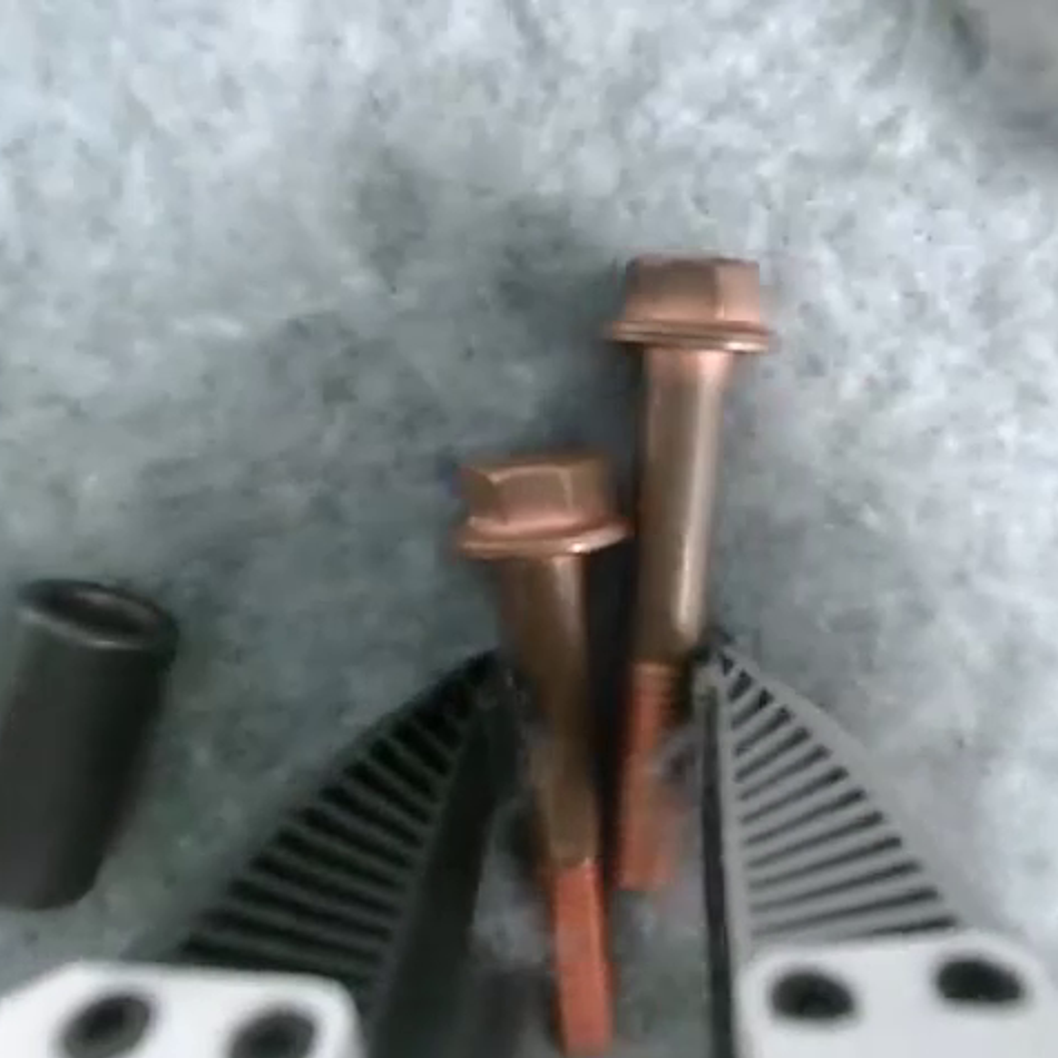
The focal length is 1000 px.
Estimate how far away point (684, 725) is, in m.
0.112
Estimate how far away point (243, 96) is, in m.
0.105
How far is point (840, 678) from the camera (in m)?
0.114
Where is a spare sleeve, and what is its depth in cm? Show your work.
Location: (59, 738)
Edges: (8, 907), (113, 587)
Size in the image = √((113 − 8)² + (907 − 587)²) = 337 px
Physical size ≈ 3.7 cm
Depth = focal length × physical size / size in the image = 1000 × 3.7 / 337 = 11.0 cm
